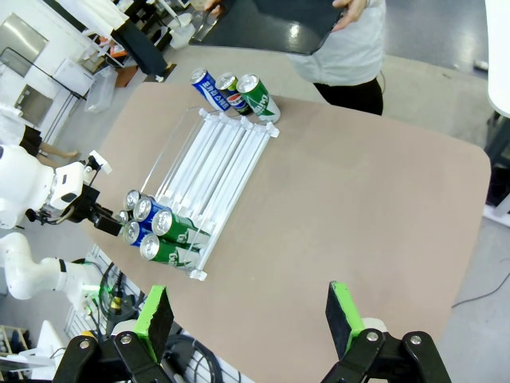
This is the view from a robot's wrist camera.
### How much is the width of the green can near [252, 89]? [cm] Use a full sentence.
The width across the green can near [252, 89] works out to 4.9 cm.

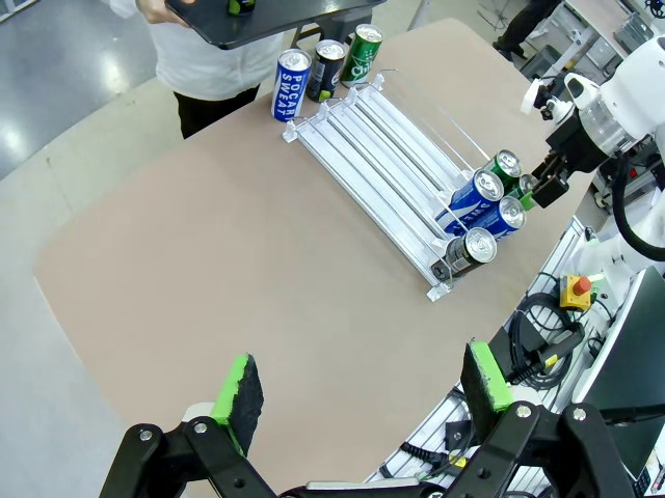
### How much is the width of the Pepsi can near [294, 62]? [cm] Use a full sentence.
The width across the Pepsi can near [294, 62] works out to 4.9 cm.

